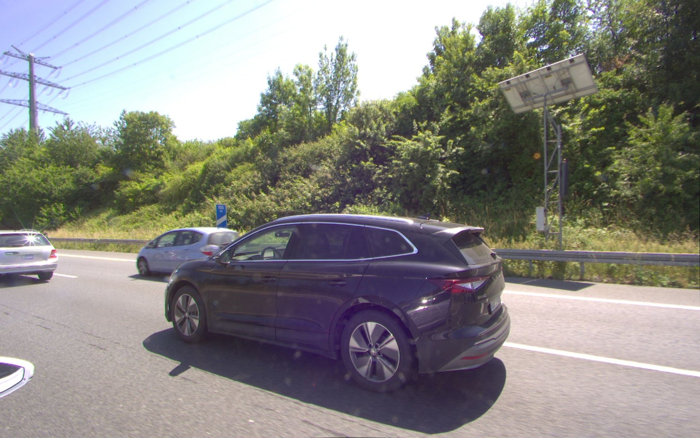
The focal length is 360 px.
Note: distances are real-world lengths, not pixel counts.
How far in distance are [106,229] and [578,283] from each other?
32.6 meters

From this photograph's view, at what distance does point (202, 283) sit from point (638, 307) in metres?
7.60

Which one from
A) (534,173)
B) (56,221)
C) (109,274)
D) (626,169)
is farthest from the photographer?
(56,221)

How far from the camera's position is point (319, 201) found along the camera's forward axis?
19.3 metres

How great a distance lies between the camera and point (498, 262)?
3.37m

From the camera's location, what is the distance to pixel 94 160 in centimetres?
4413

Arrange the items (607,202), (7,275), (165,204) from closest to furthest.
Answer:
1. (7,275)
2. (607,202)
3. (165,204)

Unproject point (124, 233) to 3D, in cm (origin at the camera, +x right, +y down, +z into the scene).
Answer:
(-1528, 54, 2419)

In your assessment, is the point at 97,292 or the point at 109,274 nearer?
the point at 97,292

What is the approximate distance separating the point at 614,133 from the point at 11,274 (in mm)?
21876

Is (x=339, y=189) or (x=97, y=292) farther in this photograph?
(x=339, y=189)

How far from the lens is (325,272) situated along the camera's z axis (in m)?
3.56

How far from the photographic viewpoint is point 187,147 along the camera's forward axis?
131ft

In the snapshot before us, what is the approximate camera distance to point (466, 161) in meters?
17.5

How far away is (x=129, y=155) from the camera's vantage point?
3940 cm

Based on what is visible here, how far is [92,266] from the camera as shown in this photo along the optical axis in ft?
45.6

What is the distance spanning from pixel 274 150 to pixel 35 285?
2029 cm

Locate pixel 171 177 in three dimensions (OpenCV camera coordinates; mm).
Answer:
(-16636, -4311, 33273)

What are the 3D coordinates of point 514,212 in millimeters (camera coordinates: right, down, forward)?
(7106, -556, 15494)

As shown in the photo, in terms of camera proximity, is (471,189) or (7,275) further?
(471,189)

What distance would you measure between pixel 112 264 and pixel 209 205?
38.8 feet

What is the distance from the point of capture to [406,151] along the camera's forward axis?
19.0 metres

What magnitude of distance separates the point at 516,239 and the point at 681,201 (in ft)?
18.0
